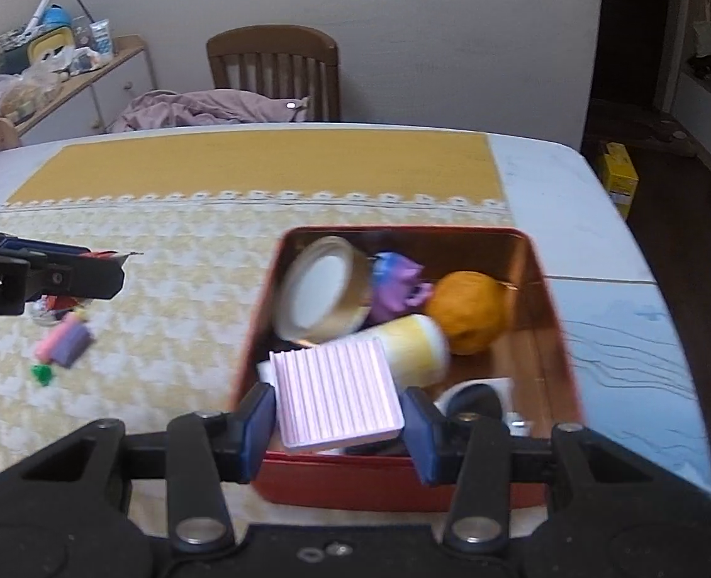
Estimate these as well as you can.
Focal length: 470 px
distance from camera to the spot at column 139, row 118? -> Close to 989 millimeters.
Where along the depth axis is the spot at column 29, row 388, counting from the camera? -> 311 millimeters, roughly.
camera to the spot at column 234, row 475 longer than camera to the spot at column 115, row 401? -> No
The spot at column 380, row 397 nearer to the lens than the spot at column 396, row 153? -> Yes
